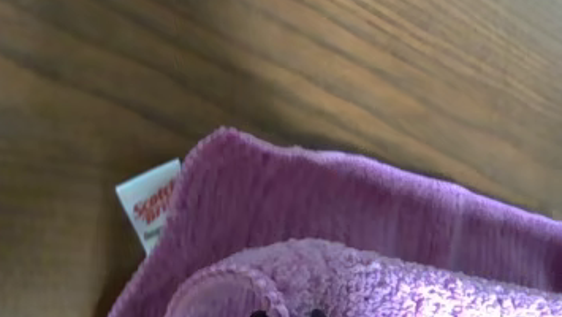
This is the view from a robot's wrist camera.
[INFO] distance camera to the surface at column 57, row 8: 14.4 cm
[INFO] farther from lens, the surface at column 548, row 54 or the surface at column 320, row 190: the surface at column 548, row 54
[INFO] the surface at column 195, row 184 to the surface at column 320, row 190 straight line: 5.0 cm
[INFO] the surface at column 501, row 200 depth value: 28.3 cm
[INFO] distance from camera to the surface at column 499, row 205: 26.2 cm
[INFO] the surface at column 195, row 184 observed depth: 16.4 cm
